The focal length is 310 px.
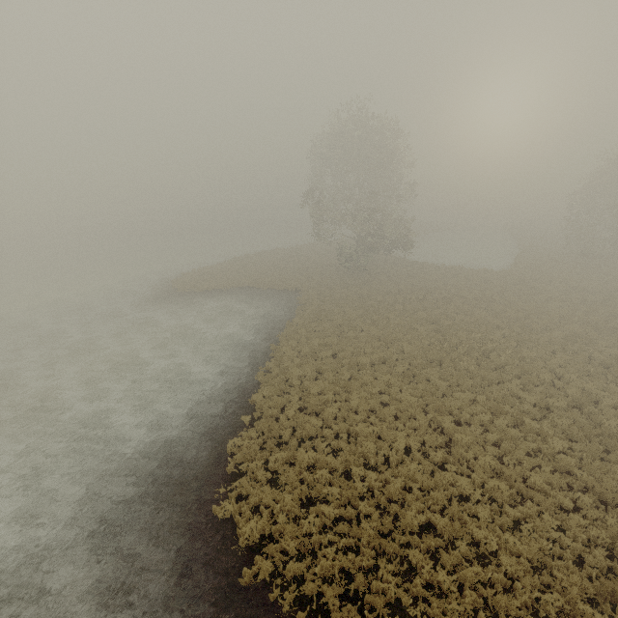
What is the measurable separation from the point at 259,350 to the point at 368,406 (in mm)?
9476

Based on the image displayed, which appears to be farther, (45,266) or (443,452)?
(45,266)

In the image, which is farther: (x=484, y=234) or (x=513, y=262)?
(x=484, y=234)

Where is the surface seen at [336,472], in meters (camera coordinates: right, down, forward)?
(1.07, 6.34, 11.96)

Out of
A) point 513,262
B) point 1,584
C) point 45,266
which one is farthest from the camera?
point 45,266

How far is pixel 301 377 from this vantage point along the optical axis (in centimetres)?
1811

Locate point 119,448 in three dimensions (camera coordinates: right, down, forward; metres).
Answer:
(-8.58, 6.31, 13.97)

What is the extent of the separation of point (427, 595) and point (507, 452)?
681cm

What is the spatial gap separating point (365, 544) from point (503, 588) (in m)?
3.77

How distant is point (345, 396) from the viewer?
16.2 meters

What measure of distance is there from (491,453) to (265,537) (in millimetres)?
9272

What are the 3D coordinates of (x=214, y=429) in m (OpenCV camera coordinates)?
(-4.48, 5.72, 14.71)

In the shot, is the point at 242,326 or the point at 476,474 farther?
the point at 242,326

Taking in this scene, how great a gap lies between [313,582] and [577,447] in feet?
37.7

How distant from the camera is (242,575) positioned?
895cm

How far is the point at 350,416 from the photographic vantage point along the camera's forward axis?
46.9 feet

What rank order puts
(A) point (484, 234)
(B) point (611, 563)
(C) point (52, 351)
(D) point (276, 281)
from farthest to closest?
(A) point (484, 234), (D) point (276, 281), (C) point (52, 351), (B) point (611, 563)

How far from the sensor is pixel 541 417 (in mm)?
14422

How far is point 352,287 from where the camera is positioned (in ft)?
107
